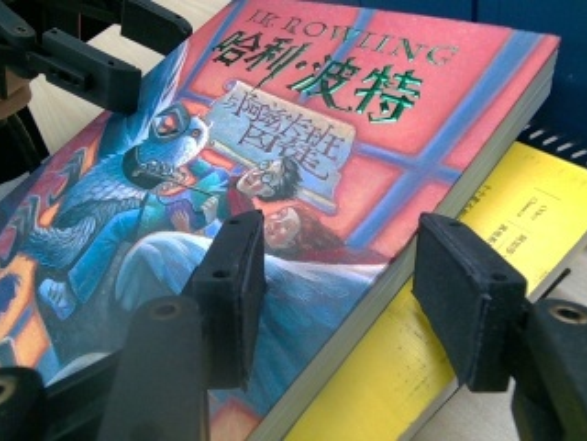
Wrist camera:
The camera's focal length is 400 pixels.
Q: Camera-to-pixel (518,293) range?
a) 0.034m
b) 0.064m
c) 0.018m
A: b
Q: How far would I have to move to get from pixel (358,160) to pixel (120,147) in a straight line?
a) 0.237m
b) 0.056m
c) 0.115m
A: c
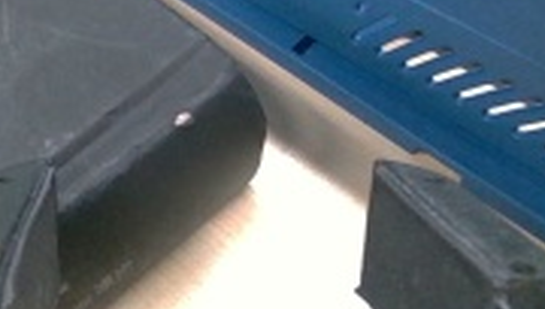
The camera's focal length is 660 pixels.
Q: Camera-to-pixel (71,180) range?
a) 0.092m
b) 0.175m
c) 0.331m
A: a
Q: How far would I have to move to get from pixel (267,31) to pixel (71,180) in a straight line?
a) 0.393m
b) 0.084m
c) 0.182m
d) 0.039m
A: b
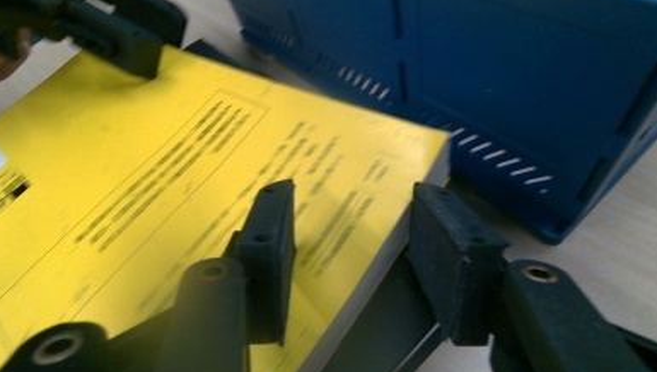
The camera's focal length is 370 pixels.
Q: Camera-to-pixel (38,340) range?
a) 0.056m
b) 0.025m
A: a
Q: How far would I have to move to get from pixel (195,4) to pixel (507,127) in a straight line?
a) 0.042m
b) 0.161m
c) 0.082m
d) 0.314m
A: d
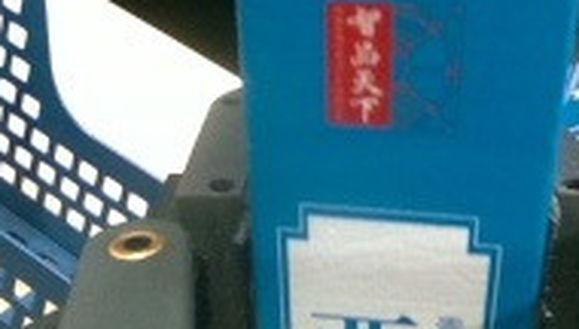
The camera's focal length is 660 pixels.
Q: Camera-to-pixel (437,13) range?
a) 0.060m
b) 0.028m
c) 0.132m
A: a
Q: How far would I have to move to get from pixel (556,35) to pixel (437,13) in a straight line?
A: 0.011m
